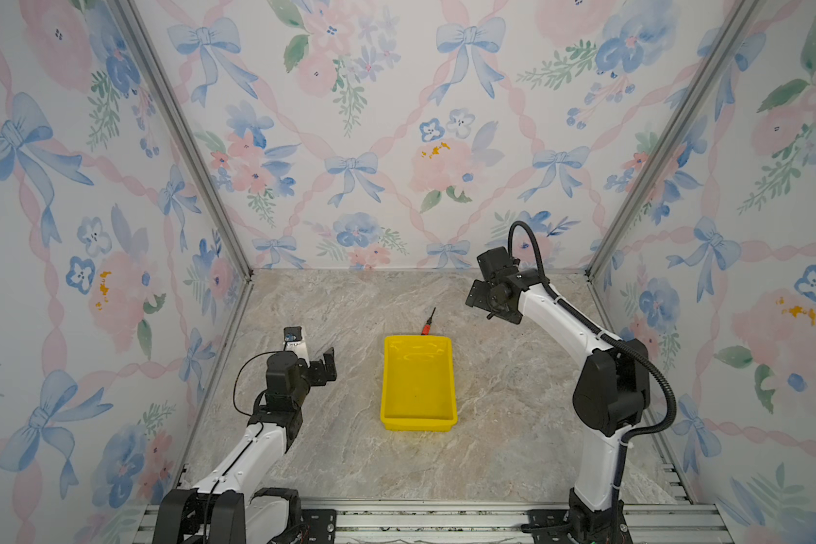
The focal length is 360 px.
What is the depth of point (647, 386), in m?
0.538
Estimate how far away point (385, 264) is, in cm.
124.4
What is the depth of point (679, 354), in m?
0.893
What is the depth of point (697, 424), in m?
0.828
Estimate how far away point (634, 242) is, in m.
1.055
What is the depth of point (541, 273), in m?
0.658
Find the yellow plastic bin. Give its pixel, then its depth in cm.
(418, 389), 95.5 cm
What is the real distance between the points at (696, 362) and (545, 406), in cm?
34.6
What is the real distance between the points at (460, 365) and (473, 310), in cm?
20.2
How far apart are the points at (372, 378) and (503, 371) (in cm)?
36.0
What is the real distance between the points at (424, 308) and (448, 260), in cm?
21.1
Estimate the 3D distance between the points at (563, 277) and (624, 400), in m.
0.751
